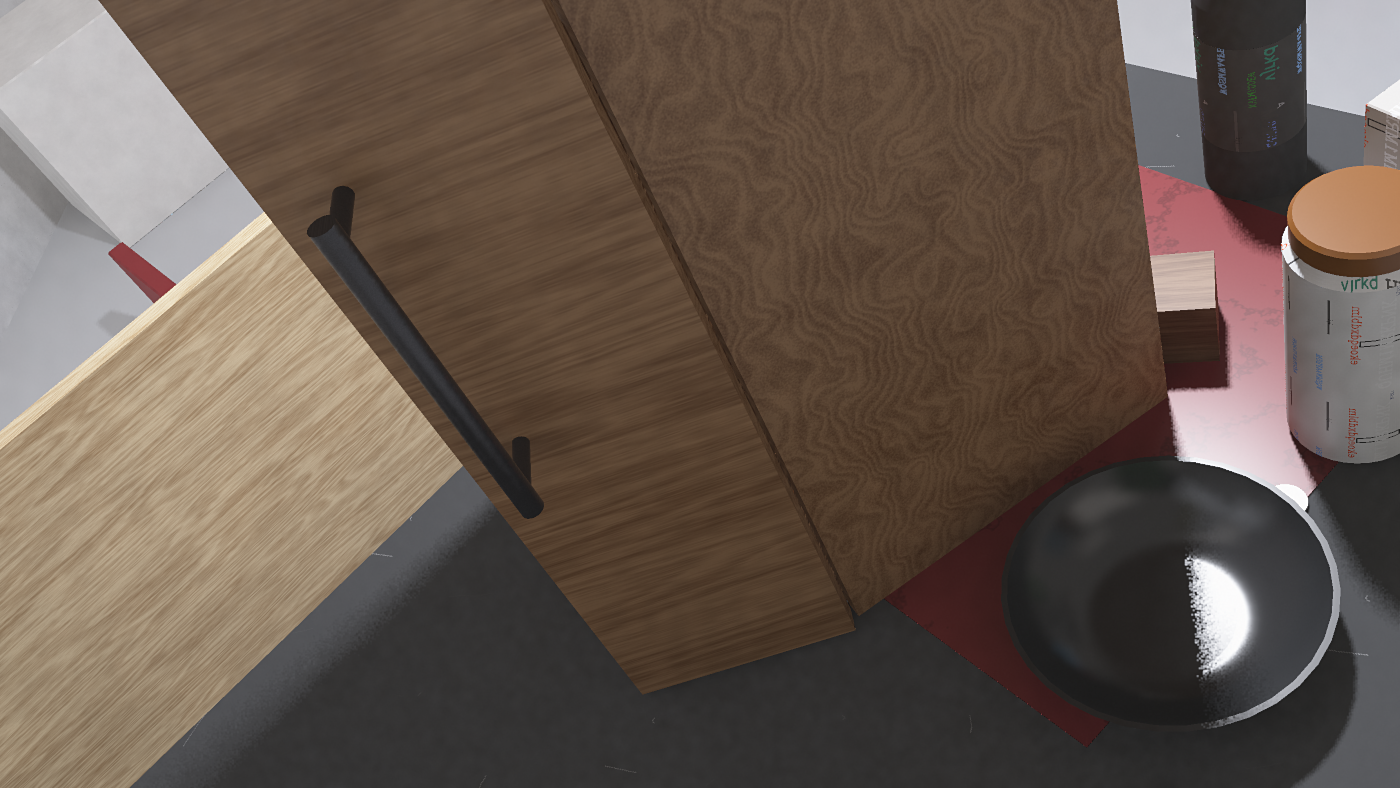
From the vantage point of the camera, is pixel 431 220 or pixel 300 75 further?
pixel 431 220

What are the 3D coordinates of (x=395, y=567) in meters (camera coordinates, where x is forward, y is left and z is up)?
(0.851, 0.203, -0.116)

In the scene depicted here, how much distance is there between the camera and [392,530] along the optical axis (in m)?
1.145

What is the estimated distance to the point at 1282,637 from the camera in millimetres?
604

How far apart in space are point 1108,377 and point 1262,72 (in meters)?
0.205

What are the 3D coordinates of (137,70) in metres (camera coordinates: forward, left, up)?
(3.047, 1.341, 0.771)

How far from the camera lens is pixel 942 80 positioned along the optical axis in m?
0.521

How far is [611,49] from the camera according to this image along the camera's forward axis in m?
0.444

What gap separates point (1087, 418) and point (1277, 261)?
0.172 meters

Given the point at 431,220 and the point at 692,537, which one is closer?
the point at 431,220

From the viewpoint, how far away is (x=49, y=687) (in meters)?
0.977

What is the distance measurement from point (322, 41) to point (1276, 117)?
57.4 cm

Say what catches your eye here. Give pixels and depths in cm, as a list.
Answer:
- bowl [1170, 593]: 64.5 cm

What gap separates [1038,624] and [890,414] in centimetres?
13.4

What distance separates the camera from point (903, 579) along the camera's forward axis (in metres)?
0.704

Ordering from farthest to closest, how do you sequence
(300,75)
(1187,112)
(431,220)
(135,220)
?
(135,220)
(1187,112)
(431,220)
(300,75)

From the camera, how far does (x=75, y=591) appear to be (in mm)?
962

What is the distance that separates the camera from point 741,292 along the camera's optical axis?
1.750 ft
